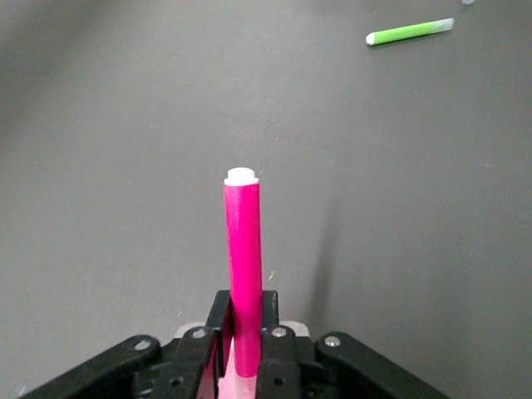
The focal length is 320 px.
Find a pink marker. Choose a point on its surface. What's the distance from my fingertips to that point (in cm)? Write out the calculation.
Where the fingertips would meet: at (248, 324), depth ≈ 16.4 cm
Pink marker: at (241, 184), depth ≈ 13.1 cm
Ahead = object depth - fingertip depth = 13.1 - 16.4 = -3.3 cm
Right of the fingertips ≈ -0.1 cm
Down from the fingertips ≈ -7.0 cm
Total distance = sqrt(ahead^2 + right^2 + down^2) = sqrt((-3.3)^2 + (-0.1)^2 + (-7.0)^2) = 7.7 cm
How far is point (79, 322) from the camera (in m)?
0.304
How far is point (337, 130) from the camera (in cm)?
39.6
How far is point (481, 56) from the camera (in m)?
0.449
